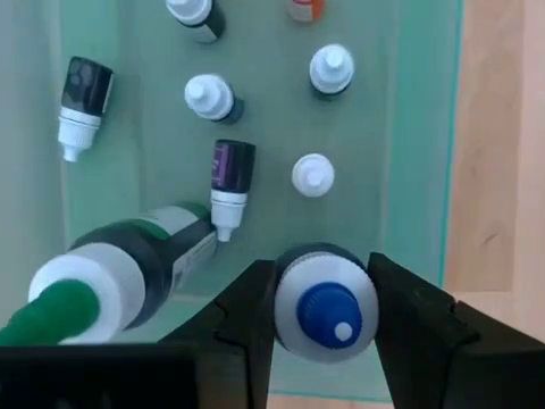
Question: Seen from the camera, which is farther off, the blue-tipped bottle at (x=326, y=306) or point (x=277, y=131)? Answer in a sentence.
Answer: Between point (x=277, y=131) and the blue-tipped bottle at (x=326, y=306), the one that lies farther from the camera is point (x=277, y=131).

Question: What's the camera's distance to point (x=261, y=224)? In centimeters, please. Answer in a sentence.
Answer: In this image, the depth of point (x=261, y=224) is roughly 18.3 centimeters.

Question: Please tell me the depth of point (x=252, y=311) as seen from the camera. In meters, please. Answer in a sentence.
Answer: In this image, the depth of point (x=252, y=311) is roughly 0.069 meters.

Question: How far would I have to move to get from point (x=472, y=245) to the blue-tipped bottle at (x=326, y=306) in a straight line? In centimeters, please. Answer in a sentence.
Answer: distance from point (x=472, y=245) to the blue-tipped bottle at (x=326, y=306) is roughly 12.0 centimeters

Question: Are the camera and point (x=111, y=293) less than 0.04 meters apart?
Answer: No.

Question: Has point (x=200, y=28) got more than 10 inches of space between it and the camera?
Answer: No.

